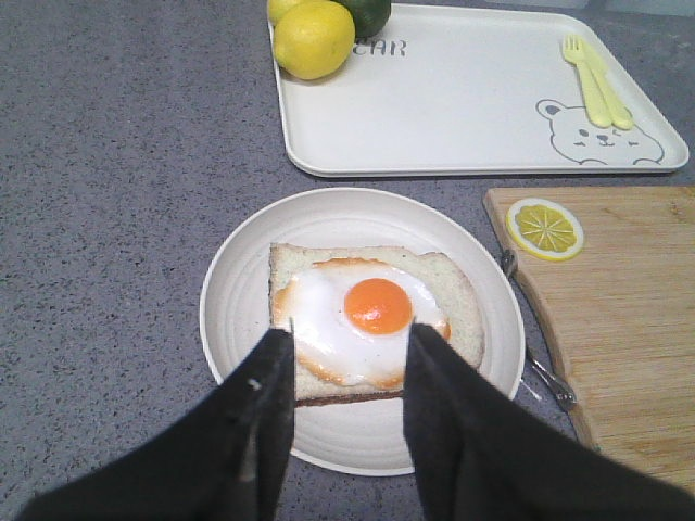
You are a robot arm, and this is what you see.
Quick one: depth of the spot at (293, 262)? 13.6 inches
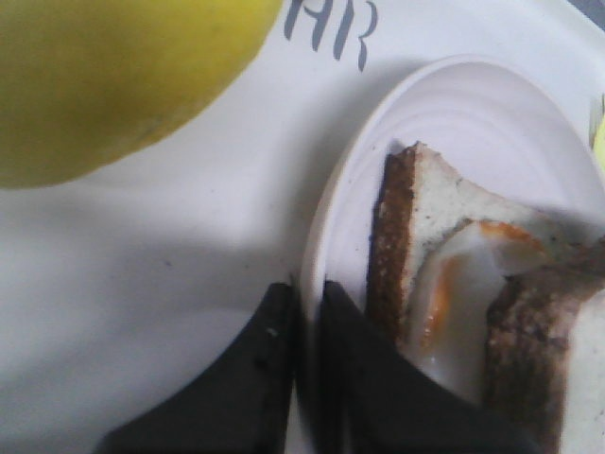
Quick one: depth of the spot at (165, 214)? 5.0 inches
